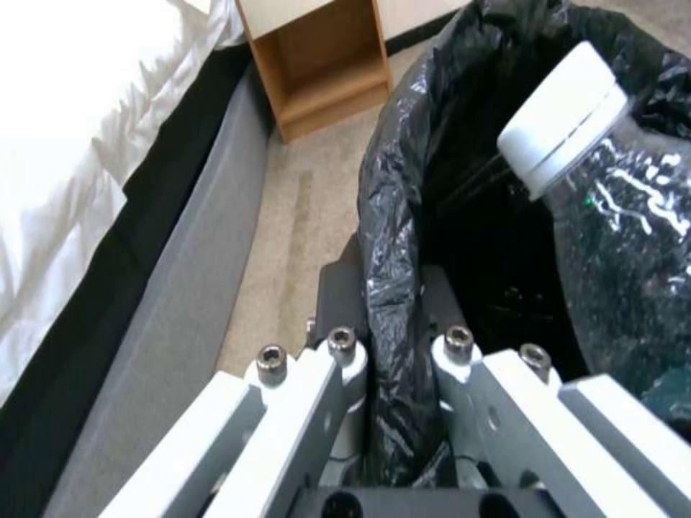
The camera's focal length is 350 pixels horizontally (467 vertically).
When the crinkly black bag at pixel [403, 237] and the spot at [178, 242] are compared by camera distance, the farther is the spot at [178, 242].
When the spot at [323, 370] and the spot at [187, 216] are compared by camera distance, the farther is the spot at [187, 216].
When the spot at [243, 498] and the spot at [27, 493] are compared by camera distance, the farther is the spot at [27, 493].
